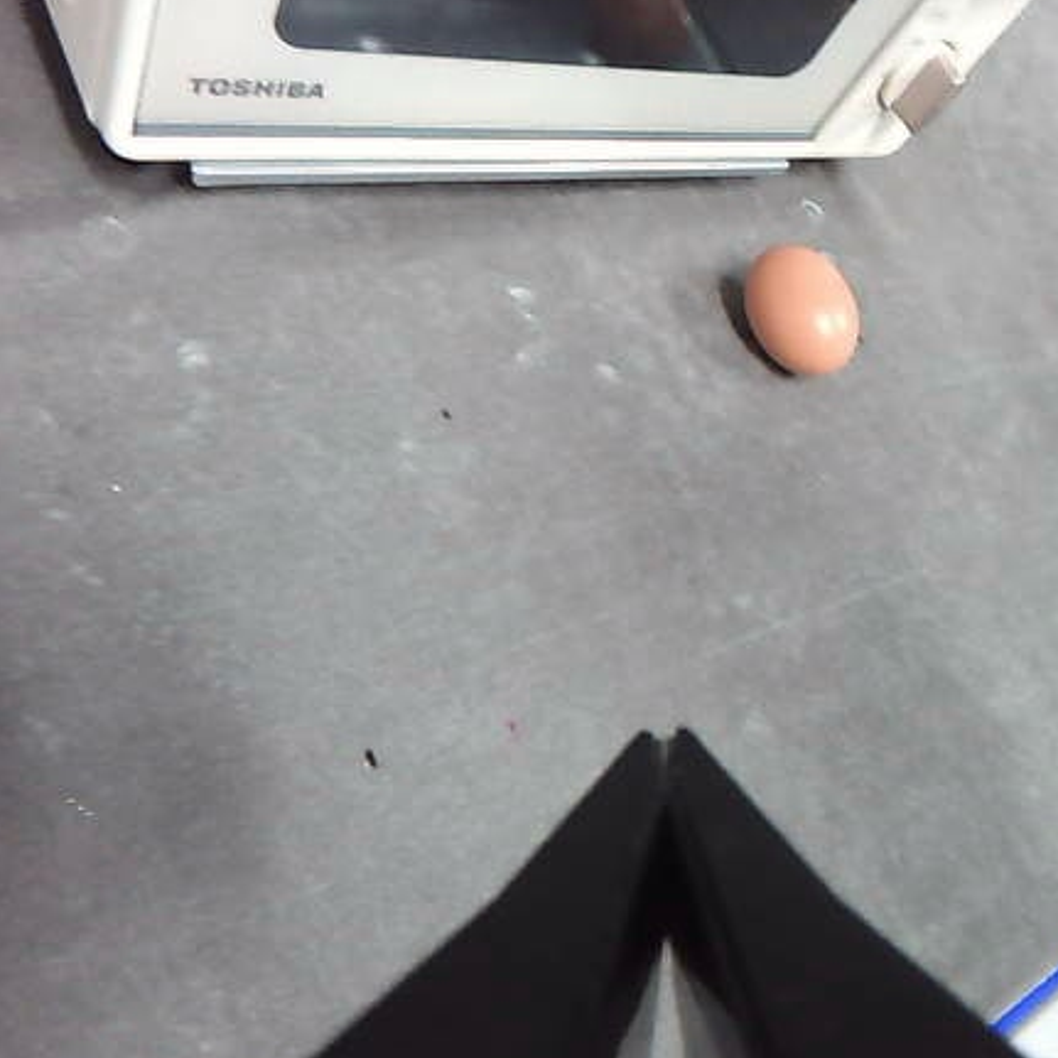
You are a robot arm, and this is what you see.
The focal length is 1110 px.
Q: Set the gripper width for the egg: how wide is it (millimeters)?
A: 47 millimetres.
